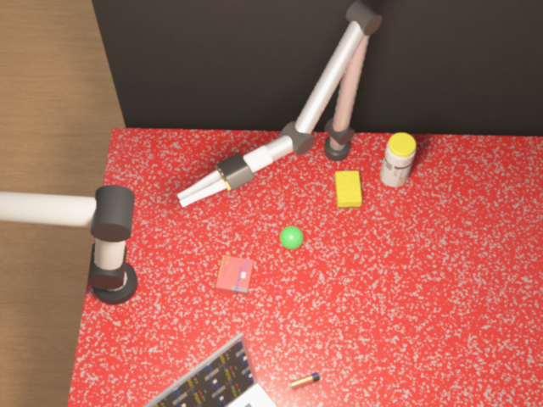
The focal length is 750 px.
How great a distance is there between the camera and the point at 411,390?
1636mm

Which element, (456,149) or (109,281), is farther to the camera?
(456,149)

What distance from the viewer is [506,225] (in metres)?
1.850

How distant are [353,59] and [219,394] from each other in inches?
30.49

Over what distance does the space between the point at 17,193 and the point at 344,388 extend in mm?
806

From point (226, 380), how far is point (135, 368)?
246 mm

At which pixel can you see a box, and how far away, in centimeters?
[234,275], 174.4 centimeters

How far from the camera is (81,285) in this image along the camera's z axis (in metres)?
2.598

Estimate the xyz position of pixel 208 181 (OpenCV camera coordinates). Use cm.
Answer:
(-13.8, -4.9, 163.3)

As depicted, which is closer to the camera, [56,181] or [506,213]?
[506,213]

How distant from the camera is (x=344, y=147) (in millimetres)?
1924

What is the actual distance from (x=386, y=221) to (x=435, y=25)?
0.499 meters

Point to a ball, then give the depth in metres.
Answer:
[291, 237], 1.768 metres

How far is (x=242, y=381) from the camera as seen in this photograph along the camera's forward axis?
1.578 meters

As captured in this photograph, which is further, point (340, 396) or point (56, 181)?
point (56, 181)

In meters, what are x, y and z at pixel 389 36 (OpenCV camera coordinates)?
(0.294, -0.420, 1.873)

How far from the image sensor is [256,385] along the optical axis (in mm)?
1628

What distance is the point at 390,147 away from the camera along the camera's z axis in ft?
5.871

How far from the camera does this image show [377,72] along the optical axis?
1.991m
